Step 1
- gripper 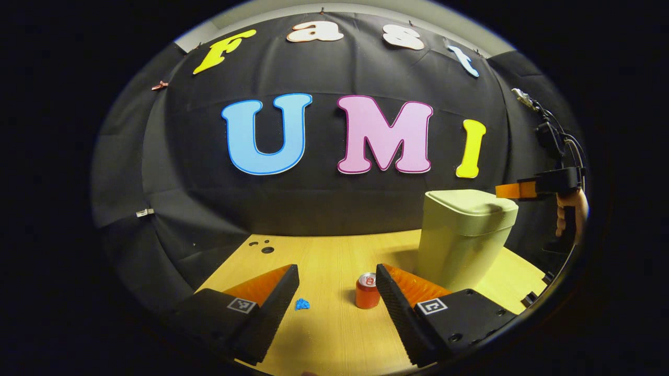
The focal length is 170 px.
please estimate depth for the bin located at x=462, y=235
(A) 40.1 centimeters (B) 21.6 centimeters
(B) 21.6 centimeters
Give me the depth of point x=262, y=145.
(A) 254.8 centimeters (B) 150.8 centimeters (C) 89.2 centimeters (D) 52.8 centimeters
(D) 52.8 centimeters
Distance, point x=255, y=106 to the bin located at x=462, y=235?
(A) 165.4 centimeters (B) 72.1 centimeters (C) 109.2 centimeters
(B) 72.1 centimeters
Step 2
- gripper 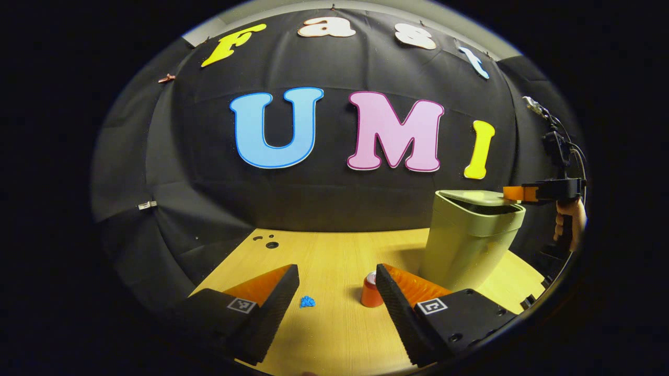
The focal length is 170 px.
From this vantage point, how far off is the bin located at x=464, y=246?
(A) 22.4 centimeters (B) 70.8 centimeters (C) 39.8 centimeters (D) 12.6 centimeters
(A) 22.4 centimeters
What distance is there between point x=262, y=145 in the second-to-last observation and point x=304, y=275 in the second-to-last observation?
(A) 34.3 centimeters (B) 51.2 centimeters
(B) 51.2 centimeters
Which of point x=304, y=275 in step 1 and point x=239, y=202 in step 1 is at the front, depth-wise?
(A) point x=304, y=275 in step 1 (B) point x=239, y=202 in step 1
(A) point x=304, y=275 in step 1
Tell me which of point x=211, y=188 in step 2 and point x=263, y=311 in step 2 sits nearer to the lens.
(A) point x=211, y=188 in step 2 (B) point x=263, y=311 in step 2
(B) point x=263, y=311 in step 2
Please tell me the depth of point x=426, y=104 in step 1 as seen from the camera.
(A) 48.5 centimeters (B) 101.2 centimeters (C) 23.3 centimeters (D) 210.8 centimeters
(A) 48.5 centimeters
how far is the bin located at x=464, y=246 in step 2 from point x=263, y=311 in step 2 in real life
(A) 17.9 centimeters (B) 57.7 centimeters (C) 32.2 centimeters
(C) 32.2 centimeters
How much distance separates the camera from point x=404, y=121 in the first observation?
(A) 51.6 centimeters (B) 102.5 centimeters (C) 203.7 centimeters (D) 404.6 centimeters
(A) 51.6 centimeters
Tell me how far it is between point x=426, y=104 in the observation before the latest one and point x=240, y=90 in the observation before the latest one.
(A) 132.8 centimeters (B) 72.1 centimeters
(B) 72.1 centimeters
